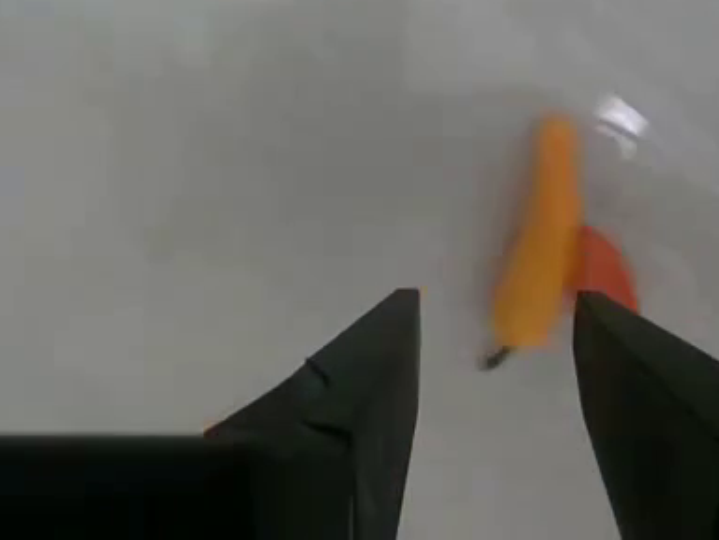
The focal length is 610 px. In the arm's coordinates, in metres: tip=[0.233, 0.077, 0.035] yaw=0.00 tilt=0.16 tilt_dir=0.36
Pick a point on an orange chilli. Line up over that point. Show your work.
Orange chilli: pixel (533, 253)
Spot straight below the gripper: (460, 224)
Error right in the image ≈ 0.017 m
Error up in the image ≈ -0.006 m
Image right, in the arm's axes = (cos(yaw), sin(yaw)) = (cos(0.00), sin(0.00)) = (1.000, 0.000)
Image up, in the arm's axes = (-sin(yaw), cos(yaw)) = (0.000, 1.000)
Move = error right × image right + error up × image up = 0.017 × (1.000, 0.000) + (-0.006) × (0.000, 1.000) = (0.017, -0.006) m
Goal = tip + move = (0.233, 0.077) + (0.017, -0.006) = (0.250, 0.071) m
Distance to move = √(0.017² + (-0.006)²) = 0.018 m
Lined up before moving (within 0.02 m)? 0.018 < 0.02, so yes
